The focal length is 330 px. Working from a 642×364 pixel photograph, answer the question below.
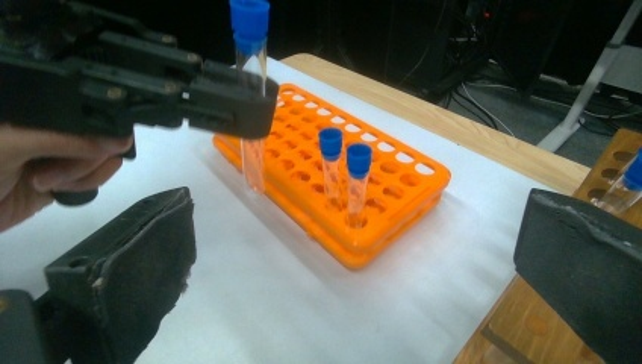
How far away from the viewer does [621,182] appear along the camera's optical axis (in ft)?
0.64

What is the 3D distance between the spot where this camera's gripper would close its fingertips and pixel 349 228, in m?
0.14

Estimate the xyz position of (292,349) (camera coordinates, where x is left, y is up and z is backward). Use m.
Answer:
(0.019, -0.118, -0.229)

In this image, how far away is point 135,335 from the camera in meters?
0.07

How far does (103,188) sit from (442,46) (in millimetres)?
1536

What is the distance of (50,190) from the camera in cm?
18.5

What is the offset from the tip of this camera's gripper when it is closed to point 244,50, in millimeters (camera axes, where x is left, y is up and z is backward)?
(42, 64, -33)

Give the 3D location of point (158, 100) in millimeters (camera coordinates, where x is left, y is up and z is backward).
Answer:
(70, 34, -141)

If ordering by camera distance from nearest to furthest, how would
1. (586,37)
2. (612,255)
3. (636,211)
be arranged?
(612,255), (636,211), (586,37)

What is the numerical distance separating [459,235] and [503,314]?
147 mm

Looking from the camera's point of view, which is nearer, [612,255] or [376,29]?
[612,255]

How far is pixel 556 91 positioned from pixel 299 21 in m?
1.42

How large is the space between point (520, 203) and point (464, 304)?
0.14 metres

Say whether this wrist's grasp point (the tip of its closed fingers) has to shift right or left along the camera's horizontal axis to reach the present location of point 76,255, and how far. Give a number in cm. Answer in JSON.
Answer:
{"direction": "left", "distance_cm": 5.3}

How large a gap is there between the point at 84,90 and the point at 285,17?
1.47m

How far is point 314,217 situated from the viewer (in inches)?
10.60

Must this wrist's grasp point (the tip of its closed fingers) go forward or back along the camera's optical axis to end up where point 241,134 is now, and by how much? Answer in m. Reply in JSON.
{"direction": "forward", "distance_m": 0.053}

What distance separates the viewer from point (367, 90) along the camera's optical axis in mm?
549

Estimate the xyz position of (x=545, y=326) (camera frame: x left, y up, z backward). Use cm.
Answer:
(-10.6, -6.9, -15.4)

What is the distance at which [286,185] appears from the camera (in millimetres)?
286

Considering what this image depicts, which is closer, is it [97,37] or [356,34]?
[97,37]

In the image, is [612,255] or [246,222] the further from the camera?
[246,222]

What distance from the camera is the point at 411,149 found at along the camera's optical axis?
12.41 inches

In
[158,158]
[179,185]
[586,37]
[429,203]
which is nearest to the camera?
[429,203]

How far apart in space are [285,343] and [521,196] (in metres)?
0.27

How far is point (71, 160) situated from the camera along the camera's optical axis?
0.17 m

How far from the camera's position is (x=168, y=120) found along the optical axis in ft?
0.48
